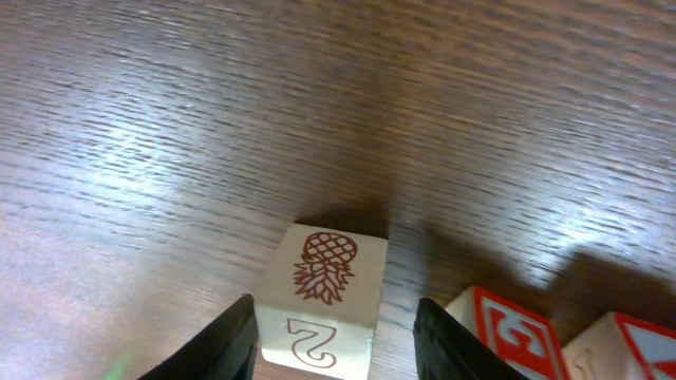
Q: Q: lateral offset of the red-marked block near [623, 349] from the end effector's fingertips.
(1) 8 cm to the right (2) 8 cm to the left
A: (1) 8 cm to the right
